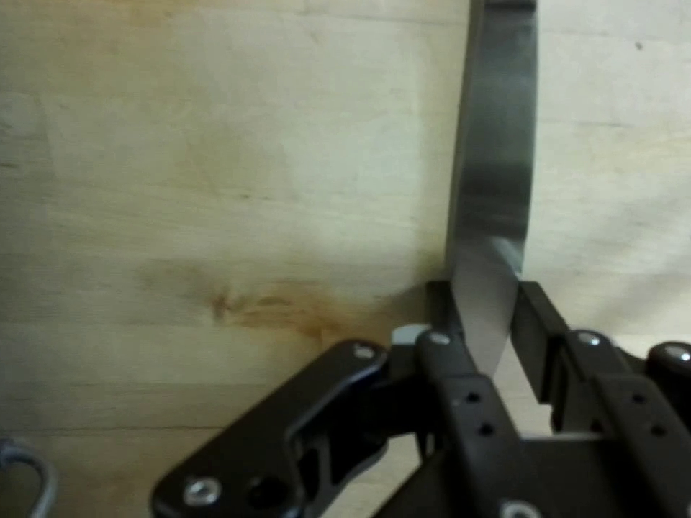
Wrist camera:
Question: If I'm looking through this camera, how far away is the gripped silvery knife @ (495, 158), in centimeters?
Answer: 14.7 cm

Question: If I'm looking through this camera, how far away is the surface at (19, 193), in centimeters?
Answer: 15.6 cm

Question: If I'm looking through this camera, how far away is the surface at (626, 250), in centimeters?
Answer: 16.3 cm

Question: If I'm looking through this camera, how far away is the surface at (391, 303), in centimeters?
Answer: 17.2 cm

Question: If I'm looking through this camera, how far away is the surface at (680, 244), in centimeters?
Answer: 16.2 cm

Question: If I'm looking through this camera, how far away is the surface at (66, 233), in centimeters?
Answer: 16.1 cm

